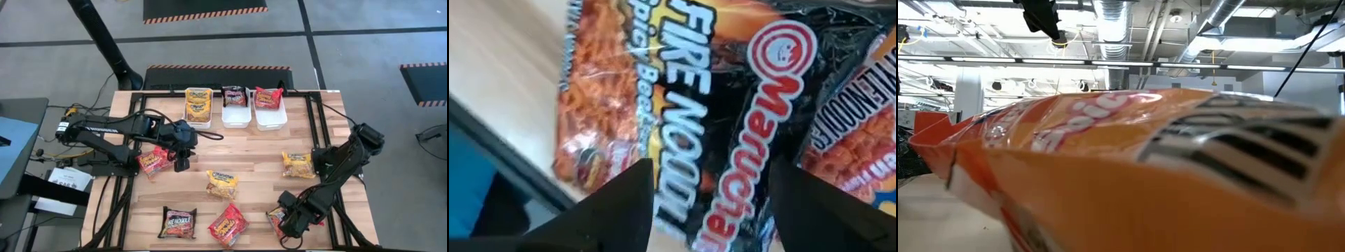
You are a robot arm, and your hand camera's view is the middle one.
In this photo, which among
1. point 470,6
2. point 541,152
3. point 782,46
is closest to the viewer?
point 782,46

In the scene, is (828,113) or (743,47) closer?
(743,47)

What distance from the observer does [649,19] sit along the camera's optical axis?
4.35 inches

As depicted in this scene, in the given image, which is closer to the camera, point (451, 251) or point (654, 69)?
point (451, 251)

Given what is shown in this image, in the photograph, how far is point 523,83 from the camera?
0.642ft

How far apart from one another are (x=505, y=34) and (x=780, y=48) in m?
0.153

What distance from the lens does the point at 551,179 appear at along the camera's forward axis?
21.8 centimetres

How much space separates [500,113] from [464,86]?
0.085 ft

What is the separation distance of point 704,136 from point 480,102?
160mm

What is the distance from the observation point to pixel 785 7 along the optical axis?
0.307 ft

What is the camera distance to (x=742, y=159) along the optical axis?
0.115 m

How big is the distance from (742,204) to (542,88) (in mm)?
135

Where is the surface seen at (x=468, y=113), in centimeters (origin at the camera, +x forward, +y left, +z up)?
(20.8, 12.6, 0.8)

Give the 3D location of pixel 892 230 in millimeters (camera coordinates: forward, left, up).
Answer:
(61, -42, -20)

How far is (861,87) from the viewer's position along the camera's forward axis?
0.119 m

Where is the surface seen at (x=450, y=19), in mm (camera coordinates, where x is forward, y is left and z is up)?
(186, 124, 59)

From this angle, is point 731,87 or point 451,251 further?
point 731,87

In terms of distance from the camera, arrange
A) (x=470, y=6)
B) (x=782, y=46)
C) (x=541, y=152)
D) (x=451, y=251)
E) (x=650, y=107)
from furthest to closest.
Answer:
(x=541, y=152) → (x=470, y=6) → (x=650, y=107) → (x=782, y=46) → (x=451, y=251)

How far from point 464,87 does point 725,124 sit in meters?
0.174

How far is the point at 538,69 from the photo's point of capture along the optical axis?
19.0cm

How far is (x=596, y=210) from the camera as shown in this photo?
7.0 cm

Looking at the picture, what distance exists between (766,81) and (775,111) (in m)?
0.010

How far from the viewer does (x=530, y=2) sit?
0.172 m
